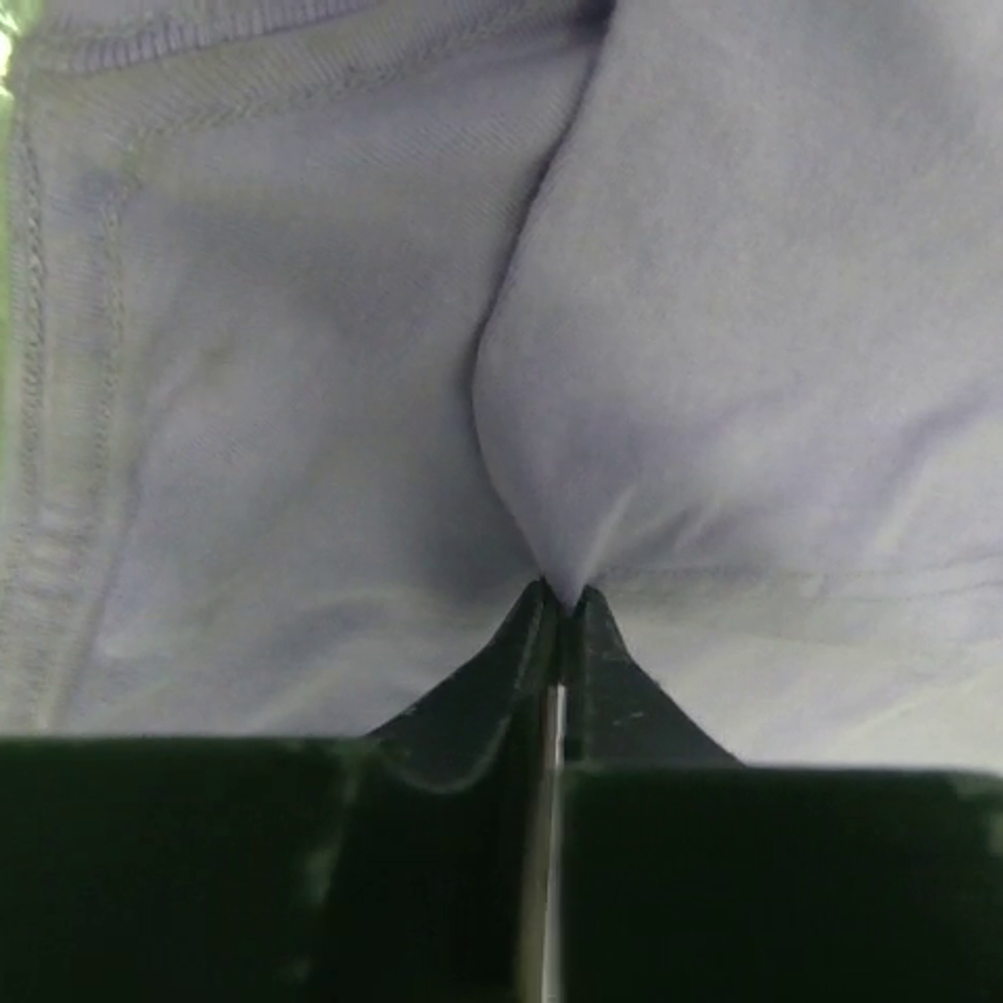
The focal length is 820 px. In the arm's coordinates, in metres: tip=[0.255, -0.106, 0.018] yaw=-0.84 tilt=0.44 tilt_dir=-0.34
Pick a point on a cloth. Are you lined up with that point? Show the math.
Cloth: pixel (822, 329)
Where the gripper would land: (559, 581)
Gap right in the image ≈ 0.046 m
Gap up in the image ≈ 0.044 m
Image right, in the arm's axes = (cos(yaw), sin(yaw)) = (cos(-0.84), sin(-0.84)) = (0.667, -0.745)
Image up, in the arm's axes = (-sin(yaw), cos(yaw)) = (0.745, 0.667)
Move = gap right * image right + gap up * image up = 0.046 * (0.667, -0.745) + 0.044 * (0.745, 0.667) = (0.063, -0.005) m
Target = tip + move = (0.255, -0.106) + (0.063, -0.005) = (0.318, -0.111) m
Length of the move = sqrt(0.063^2 + (-0.005)^2) = 0.063 m
Lined up (within 0.02 m)? 0.063 >= 0.02, so no
